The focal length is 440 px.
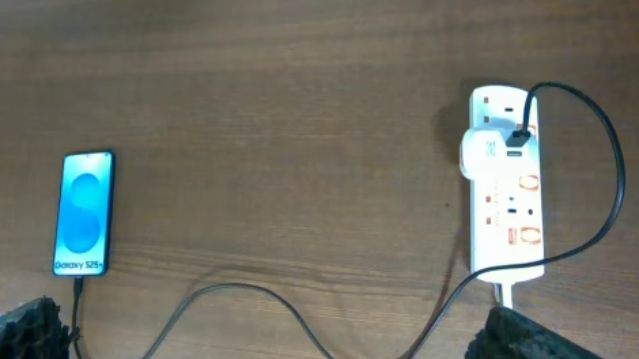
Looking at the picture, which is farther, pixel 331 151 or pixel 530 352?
pixel 331 151

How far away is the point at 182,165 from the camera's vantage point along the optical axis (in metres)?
0.548

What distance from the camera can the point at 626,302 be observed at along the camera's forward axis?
46.6cm

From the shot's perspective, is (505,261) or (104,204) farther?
(104,204)

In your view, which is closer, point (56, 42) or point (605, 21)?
point (605, 21)

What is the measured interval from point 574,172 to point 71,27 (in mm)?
687

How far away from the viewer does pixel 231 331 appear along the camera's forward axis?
49.8 centimetres

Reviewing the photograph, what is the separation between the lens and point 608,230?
18.95 inches

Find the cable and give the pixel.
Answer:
[298, 316]

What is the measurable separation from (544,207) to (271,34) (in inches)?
15.06

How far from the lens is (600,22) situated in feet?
1.743

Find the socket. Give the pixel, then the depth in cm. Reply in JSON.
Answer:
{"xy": [507, 185], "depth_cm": 47.3}

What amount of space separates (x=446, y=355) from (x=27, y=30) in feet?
2.370

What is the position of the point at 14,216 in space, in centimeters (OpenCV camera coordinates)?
(-41.3, 5.1, 55.8)

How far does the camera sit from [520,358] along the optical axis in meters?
0.086

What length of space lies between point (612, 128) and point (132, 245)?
561 mm

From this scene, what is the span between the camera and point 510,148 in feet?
1.472

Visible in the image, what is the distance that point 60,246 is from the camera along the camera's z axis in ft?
1.753

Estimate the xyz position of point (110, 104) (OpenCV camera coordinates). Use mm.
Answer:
(-288, -104, 580)
